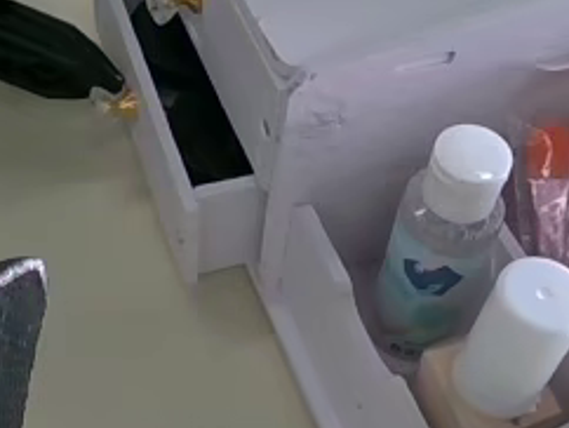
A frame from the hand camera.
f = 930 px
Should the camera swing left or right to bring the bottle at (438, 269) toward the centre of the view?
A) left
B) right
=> B) right
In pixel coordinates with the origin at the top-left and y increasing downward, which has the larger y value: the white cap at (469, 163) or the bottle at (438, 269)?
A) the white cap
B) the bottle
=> B) the bottle
